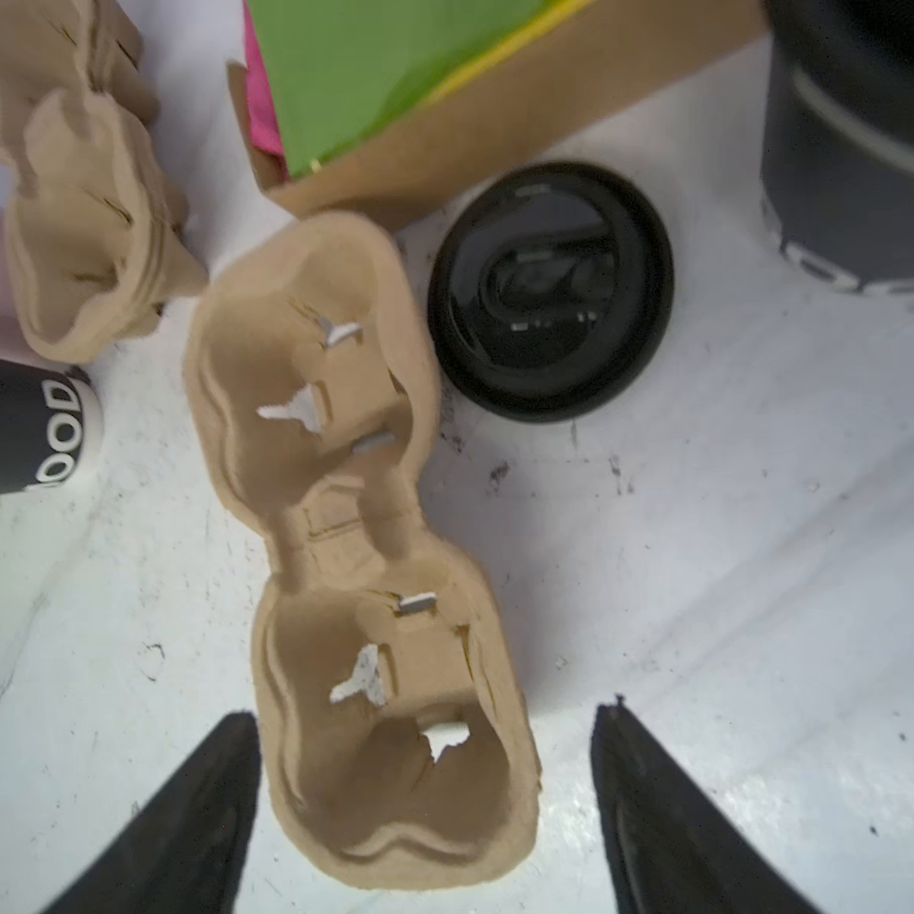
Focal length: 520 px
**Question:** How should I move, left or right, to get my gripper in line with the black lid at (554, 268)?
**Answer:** Right

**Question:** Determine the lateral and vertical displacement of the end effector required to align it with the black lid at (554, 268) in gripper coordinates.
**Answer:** 4.8cm right / 5.8cm up

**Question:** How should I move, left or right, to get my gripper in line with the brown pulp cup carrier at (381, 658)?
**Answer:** Left

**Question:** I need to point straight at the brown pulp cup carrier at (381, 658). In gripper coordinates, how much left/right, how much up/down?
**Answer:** 1.5cm left / 8.6cm down

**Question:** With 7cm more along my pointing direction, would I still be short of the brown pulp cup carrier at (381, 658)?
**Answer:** Yes

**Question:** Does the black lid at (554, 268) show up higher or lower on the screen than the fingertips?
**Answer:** Higher

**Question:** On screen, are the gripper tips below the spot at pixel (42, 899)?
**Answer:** No

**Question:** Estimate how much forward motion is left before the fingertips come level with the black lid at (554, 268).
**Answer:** 12.1cm

